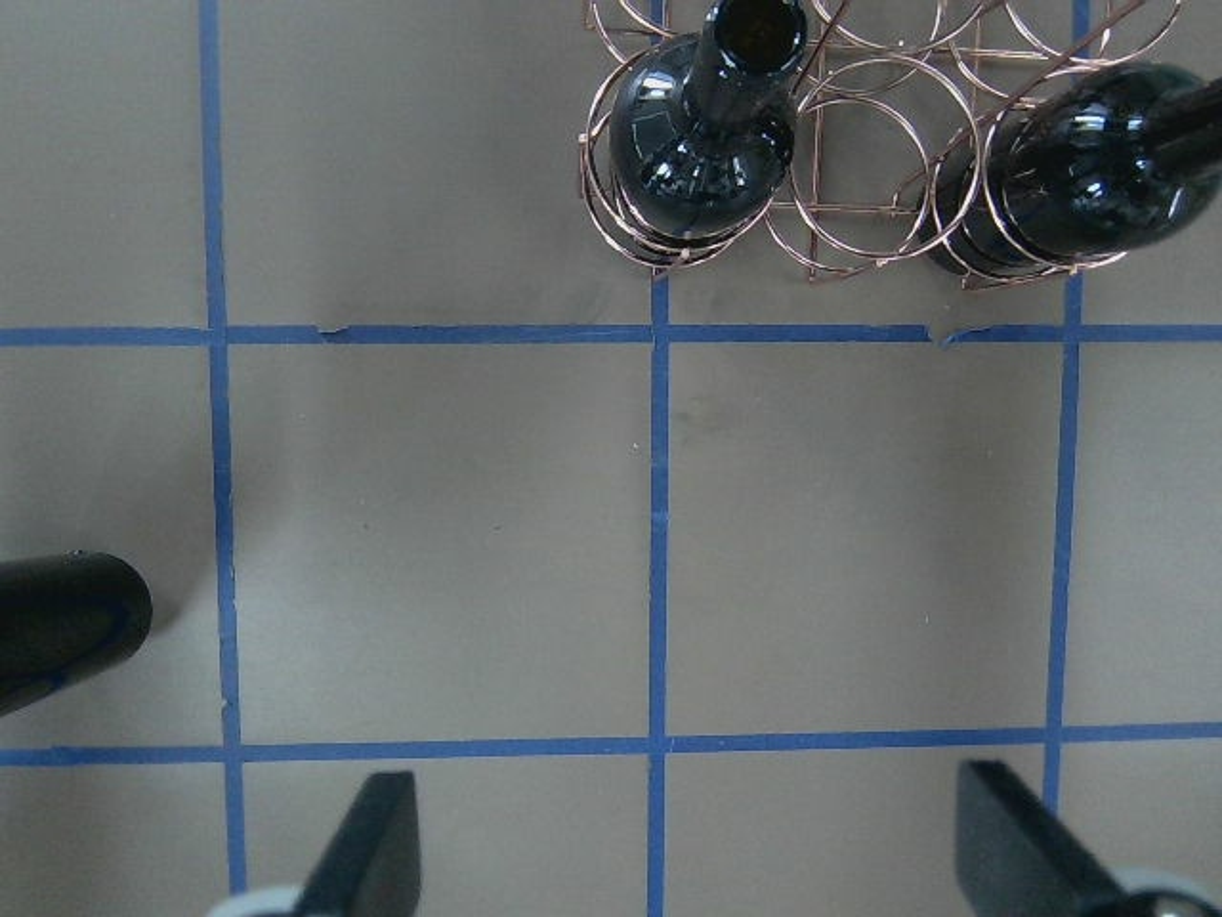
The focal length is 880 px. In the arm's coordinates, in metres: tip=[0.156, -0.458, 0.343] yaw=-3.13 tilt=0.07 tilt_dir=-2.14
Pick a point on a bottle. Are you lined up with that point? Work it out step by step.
Bottle: at (701, 113)
Spot straight below the gripper: (617, 538)
Offset right in the picture ~ 0.023 m
Offset up in the picture ~ 0.167 m
Picture right, in the arm's axes = (cos(yaw), sin(yaw)) = (cos(-3.13), sin(-3.13)) = (-1.000, -0.012)
Picture up, in the arm's axes = (-sin(yaw), cos(yaw)) = (0.012, -1.000)
Move = offset right * picture right + offset up * picture up = 0.023 * (-1.000, -0.012) + 0.167 * (0.012, -1.000) = (-0.021, -0.167) m
Target = tip + move = (0.156, -0.458) + (-0.021, -0.167) = (0.135, -0.625) m
Length of the move = sqrt((-0.021)**2 + (-0.167)**2) = 0.168 m
Lined up (within 0.02 m)? 0.168 >= 0.02, so no
